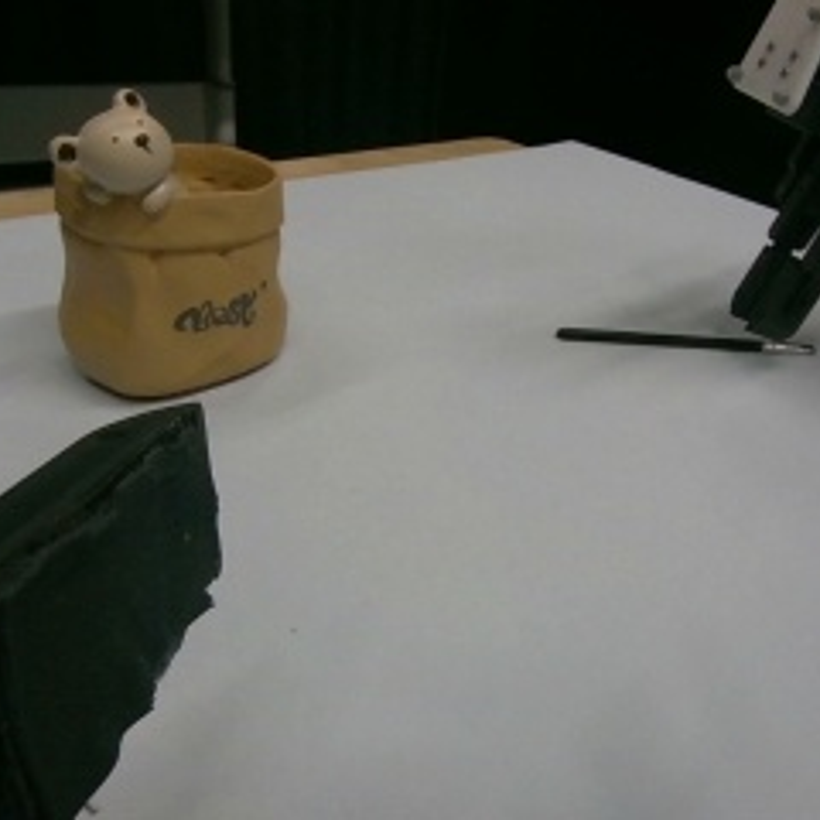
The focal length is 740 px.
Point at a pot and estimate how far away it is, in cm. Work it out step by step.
Position in the image: (172, 281)
Edge pixels: (62, 248), (276, 236)
Size in pixels = sqrt((276 - 62)^2 + (248 - 236)^2) = 214 px
Real size: about 7.3 cm
Depth = focal length * real size / size in pixels = 740 * 7.3 / 214 = 25.2 cm
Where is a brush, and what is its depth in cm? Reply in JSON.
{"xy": [685, 339], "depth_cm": 38.9}
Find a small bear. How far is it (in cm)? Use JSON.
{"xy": [124, 152], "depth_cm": 22.6}
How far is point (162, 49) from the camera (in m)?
1.66
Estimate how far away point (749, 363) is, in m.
0.39
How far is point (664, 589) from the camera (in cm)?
23.3
